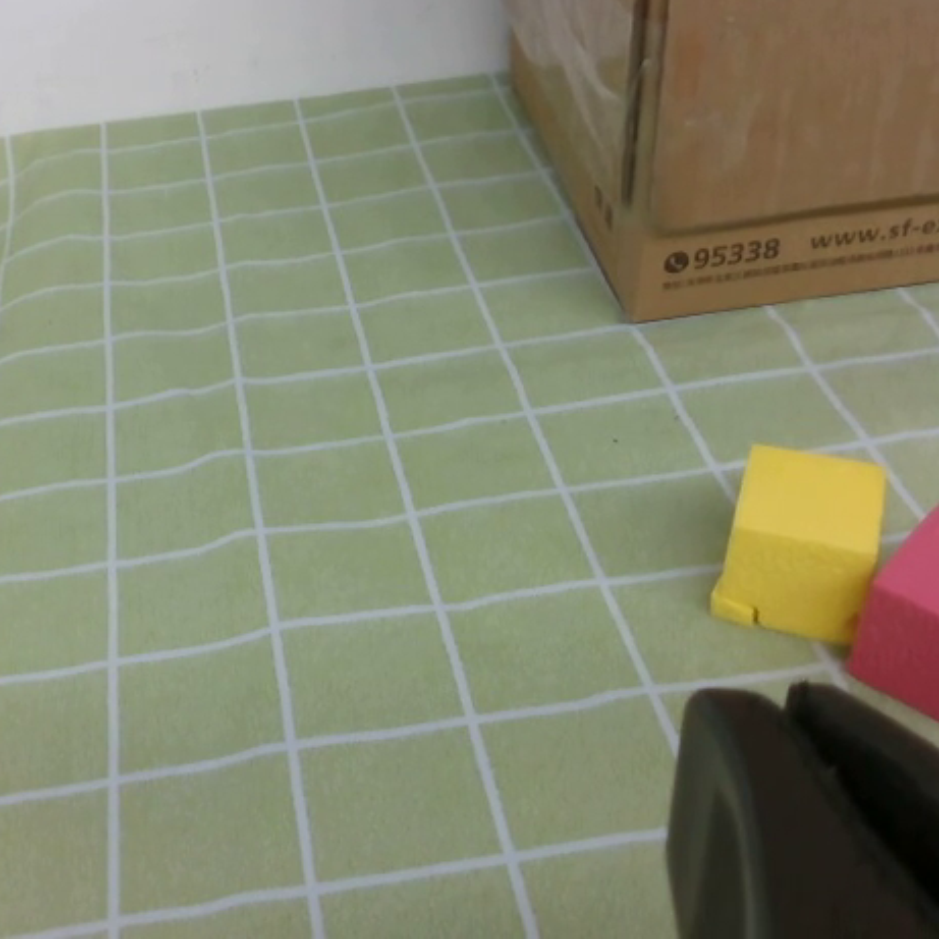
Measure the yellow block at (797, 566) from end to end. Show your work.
Actual size ~ 5.0 cm
Edge pixels: (784, 629), (823, 454)
Size in pixels = sqrt((823 - 784)**2 + (629 - 454)**2) = 179 px
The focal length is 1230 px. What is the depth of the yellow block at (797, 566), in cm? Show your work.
Depth = focal length * actual size / size in pixels = 1230 * 5.0 / 179 = 34.4 cm
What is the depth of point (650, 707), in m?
0.334
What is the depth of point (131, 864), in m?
0.314
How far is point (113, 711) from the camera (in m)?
0.352
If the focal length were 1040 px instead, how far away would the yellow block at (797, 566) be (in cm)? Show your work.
Depth = focal length * actual size / size in pixels = 1040 * 5.0 / 179 = 29.1 cm
